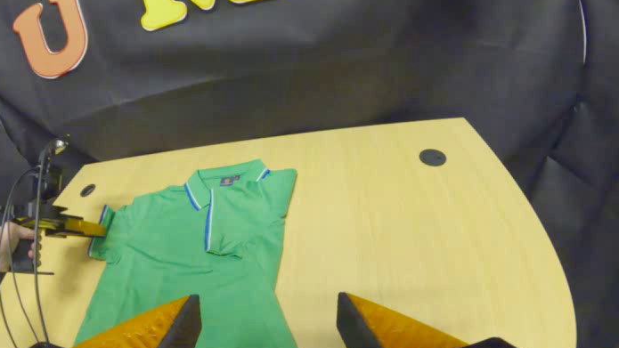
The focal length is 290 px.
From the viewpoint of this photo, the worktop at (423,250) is 365 mm away.
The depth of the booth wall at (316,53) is 522 mm.
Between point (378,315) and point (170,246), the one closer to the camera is point (378,315).
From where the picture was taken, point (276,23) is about 477 mm away.
